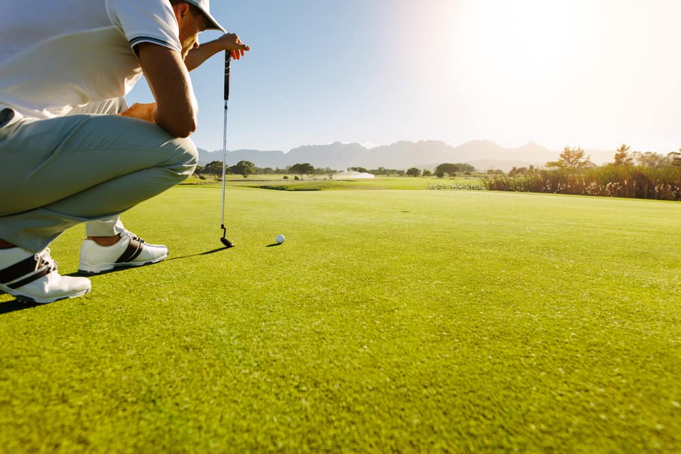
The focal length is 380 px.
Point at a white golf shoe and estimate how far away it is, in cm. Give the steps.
Location: (119, 254)
Edges: (80, 259), (167, 248)
Apparent size = sqrt((167 - 80)^2 + (259 - 248)^2) = 88 px
Physical size ≈ 33.2 cm
Depth = focal length * physical size / apparent size = 380 * 33.2 / 88 = 143.4 cm
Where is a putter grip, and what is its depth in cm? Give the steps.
Location: (227, 73)
Edges: (226, 100), (227, 50)
Apparent size = sqrt((227 - 226)^2 + (100 - 50)^2) = 50 px
Physical size ≈ 22.2 cm
Depth = focal length * physical size / apparent size = 380 * 22.2 / 50 = 168.7 cm
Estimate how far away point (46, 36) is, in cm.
124.2
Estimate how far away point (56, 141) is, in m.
1.25
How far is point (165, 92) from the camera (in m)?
1.27
